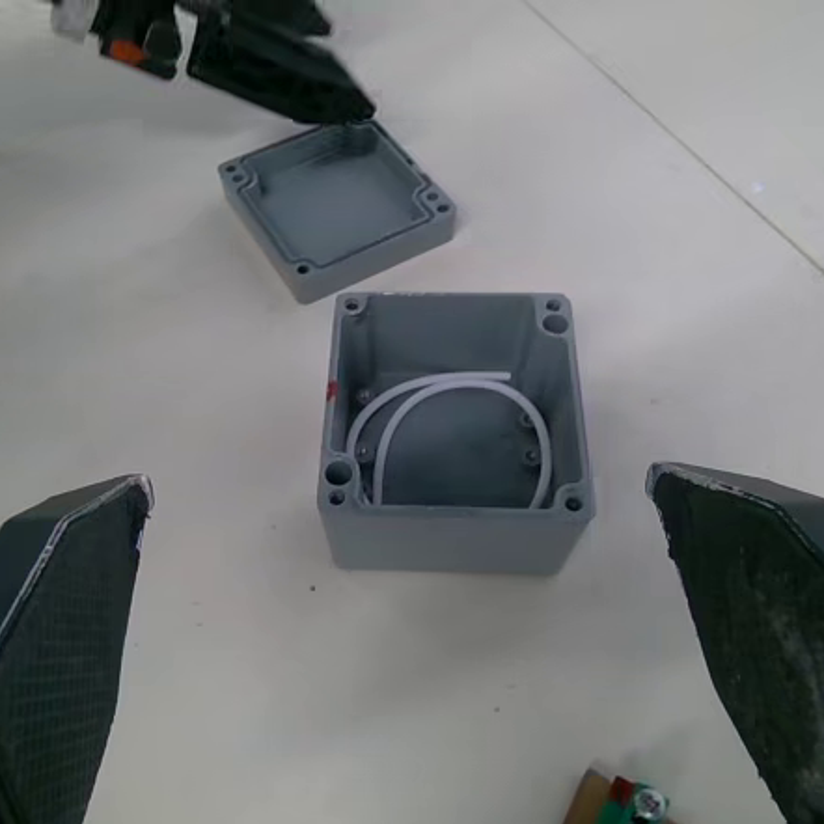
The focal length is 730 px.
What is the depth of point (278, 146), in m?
0.30
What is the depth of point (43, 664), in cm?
6.7
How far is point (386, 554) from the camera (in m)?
0.21
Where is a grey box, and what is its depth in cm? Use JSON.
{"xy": [338, 206], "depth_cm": 29.6}
